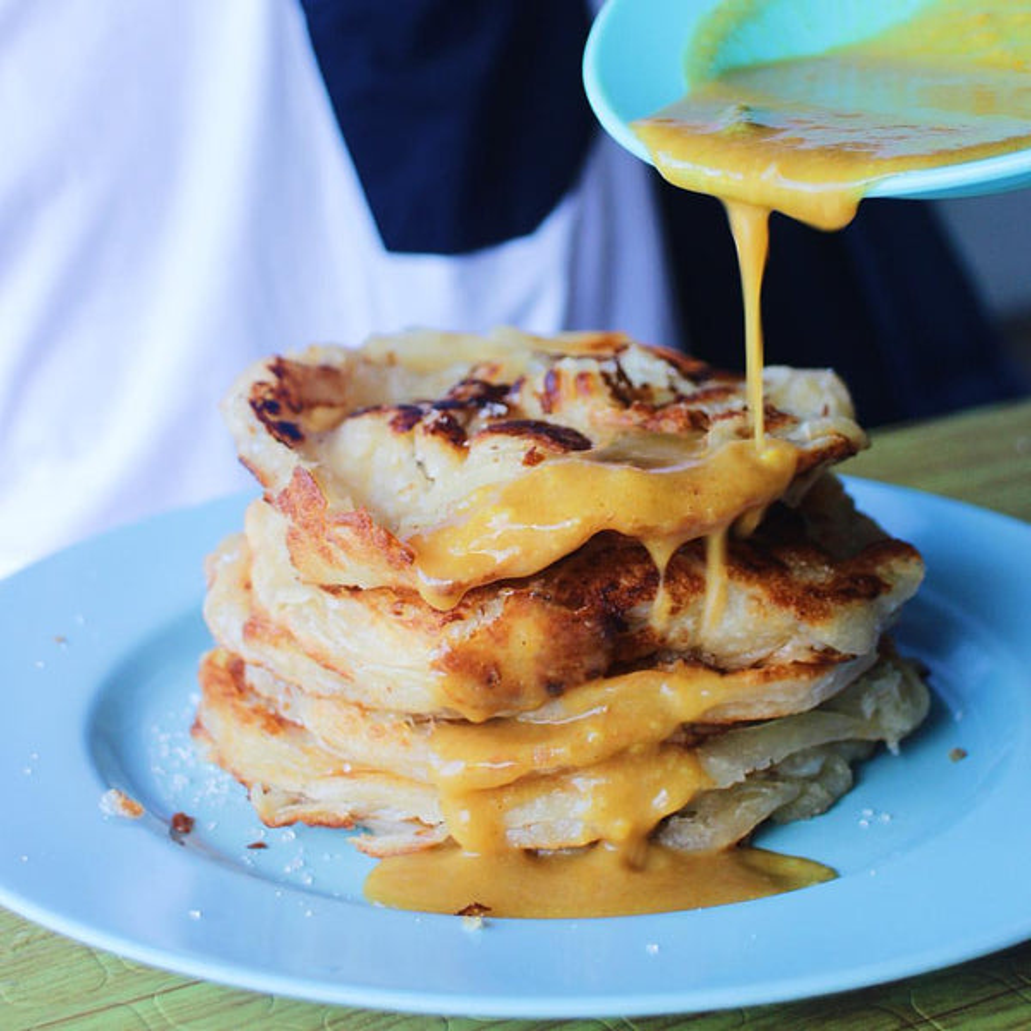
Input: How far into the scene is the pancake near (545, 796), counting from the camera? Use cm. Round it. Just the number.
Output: 41
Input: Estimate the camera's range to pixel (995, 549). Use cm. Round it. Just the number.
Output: 51
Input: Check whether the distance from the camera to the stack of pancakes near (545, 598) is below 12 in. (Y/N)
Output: N
